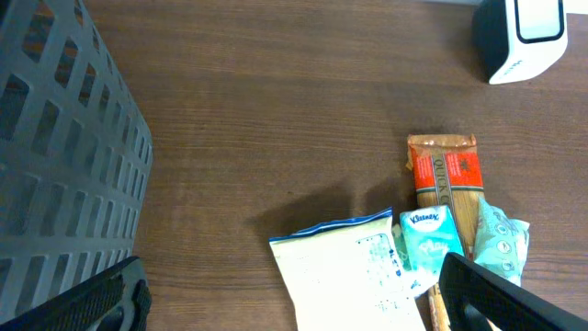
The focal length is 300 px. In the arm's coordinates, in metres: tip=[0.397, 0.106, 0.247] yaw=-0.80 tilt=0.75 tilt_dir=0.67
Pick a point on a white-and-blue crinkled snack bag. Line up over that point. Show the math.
White-and-blue crinkled snack bag: at (344, 275)
Going straight down, the gripper lands at: (271, 259)
Error right in the picture ≈ 0.075 m
Error up in the picture ≈ -0.014 m
Picture right, in the arm's axes = (cos(yaw), sin(yaw)) = (cos(-0.80), sin(-0.80)) = (0.697, -0.717)
Picture up, in the arm's axes = (-sin(yaw), cos(yaw)) = (0.717, 0.697)
Move = error right × picture right + error up × picture up = 0.075 × (0.697, -0.717) + (-0.014) × (0.717, 0.697) = (0.042, -0.064) m
Goal = tip + move = (0.397, 0.106) + (0.042, -0.064) = (0.439, 0.042) m
Length of the move = √(0.042² + (-0.064)²) = 0.077 m
Lined up already (within 0.02 m)? 0.077 ≥ 0.02, so no
